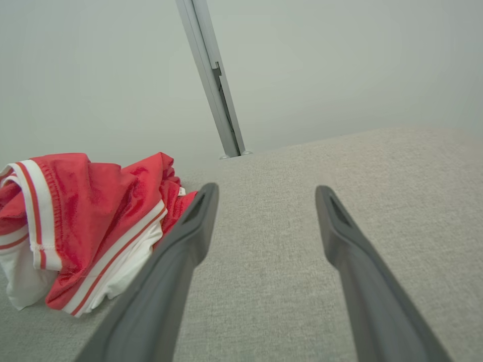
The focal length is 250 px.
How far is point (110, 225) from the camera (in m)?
0.219
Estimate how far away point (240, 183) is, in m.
0.347
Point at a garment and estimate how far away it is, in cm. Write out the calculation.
Position in the image: (83, 212)
Edge pixels: (90, 162), (91, 309)
Size in the image = sqrt((91 - 90)^2 + (309 - 162)^2) = 147 px
Real size: about 12.7 cm
Depth = focal length * real size / size in the image = 250 * 12.7 / 147 = 21.6 cm
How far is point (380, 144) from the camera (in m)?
0.376
